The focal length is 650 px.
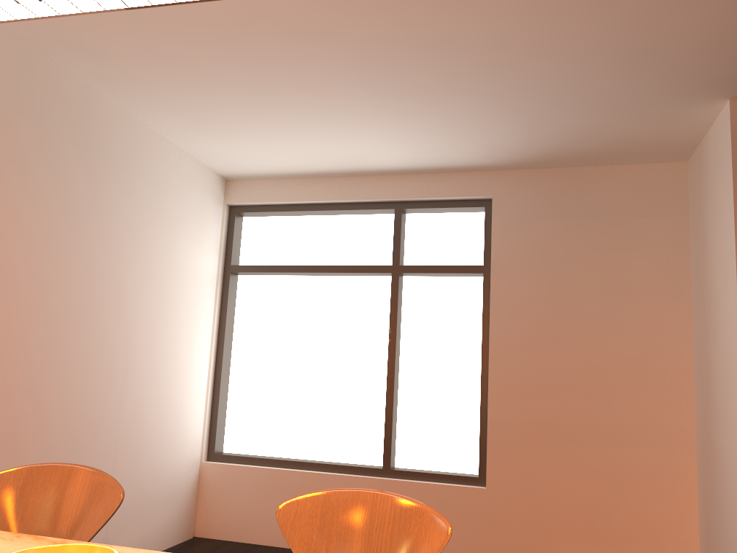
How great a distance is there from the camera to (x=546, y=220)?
4.91 metres

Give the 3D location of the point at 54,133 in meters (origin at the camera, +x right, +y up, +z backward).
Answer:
(-1.78, 0.81, -3.66)

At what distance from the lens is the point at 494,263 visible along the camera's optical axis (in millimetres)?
4965

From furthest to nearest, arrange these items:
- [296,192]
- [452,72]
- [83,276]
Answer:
[296,192]
[83,276]
[452,72]

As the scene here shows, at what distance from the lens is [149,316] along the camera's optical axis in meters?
4.58

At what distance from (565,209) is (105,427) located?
3.57 m

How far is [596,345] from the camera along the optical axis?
4651mm

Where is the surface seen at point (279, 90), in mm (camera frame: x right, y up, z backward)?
(-536, 1114, -3882)

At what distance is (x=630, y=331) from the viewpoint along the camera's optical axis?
4.60 m

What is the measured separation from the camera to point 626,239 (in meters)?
4.72

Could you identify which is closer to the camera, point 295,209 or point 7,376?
point 7,376

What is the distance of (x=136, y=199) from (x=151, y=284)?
23.9 inches

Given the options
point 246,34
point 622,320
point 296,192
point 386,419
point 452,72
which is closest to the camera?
point 246,34

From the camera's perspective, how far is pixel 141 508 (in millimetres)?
4515

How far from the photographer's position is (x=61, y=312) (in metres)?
3.73

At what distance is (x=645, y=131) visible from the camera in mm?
4196

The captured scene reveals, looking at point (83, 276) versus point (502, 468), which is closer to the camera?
point (83, 276)

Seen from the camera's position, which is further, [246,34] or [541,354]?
[541,354]

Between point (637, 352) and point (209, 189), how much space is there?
11.7 ft

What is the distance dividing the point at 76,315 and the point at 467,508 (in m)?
2.99

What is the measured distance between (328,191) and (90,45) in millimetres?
2356

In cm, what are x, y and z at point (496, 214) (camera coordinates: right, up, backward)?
(99, 48, -503)

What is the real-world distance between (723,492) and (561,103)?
8.04 ft
